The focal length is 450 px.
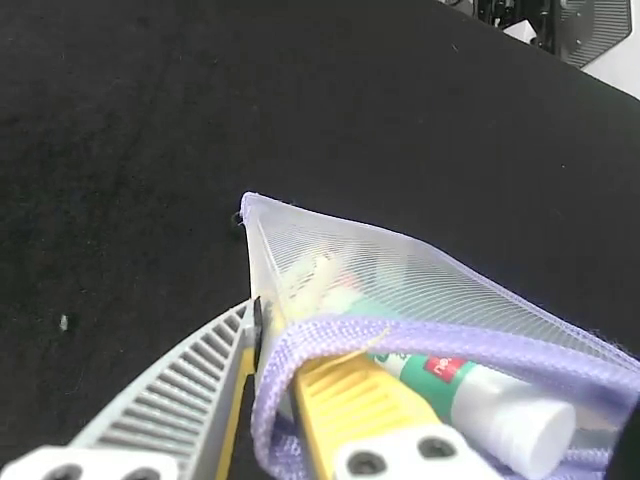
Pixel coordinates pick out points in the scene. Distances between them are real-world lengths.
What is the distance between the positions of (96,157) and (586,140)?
1.232 feet

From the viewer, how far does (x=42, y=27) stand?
285mm

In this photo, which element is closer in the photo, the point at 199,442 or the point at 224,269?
the point at 199,442

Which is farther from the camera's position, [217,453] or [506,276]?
[506,276]

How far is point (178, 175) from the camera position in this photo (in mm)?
284

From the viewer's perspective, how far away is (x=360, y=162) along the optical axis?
32.0 centimetres

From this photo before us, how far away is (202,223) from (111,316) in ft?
0.240

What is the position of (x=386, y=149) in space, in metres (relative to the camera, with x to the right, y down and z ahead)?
(0.056, -0.062, 0.328)

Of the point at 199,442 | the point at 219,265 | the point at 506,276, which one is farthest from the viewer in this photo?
the point at 506,276

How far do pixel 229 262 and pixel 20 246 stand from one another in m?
0.113

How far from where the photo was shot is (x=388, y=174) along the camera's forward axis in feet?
1.061

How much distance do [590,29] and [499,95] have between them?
1.037 metres

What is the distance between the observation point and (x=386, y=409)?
0.287 feet

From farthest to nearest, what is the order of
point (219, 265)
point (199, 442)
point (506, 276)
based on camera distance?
point (506, 276)
point (219, 265)
point (199, 442)

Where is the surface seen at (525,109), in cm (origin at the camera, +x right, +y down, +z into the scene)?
(17.7, -10.2, 37.2)

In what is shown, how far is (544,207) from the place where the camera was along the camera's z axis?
1.154 ft

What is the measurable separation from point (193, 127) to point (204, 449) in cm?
24.4

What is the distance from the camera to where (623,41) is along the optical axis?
110.9cm

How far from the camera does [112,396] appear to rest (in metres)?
0.243

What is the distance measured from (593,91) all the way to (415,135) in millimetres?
186

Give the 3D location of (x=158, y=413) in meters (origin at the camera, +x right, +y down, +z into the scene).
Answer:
(-0.028, 0.034, 0.087)

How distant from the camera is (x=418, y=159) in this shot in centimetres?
33.3

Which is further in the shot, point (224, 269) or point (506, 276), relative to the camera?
point (506, 276)
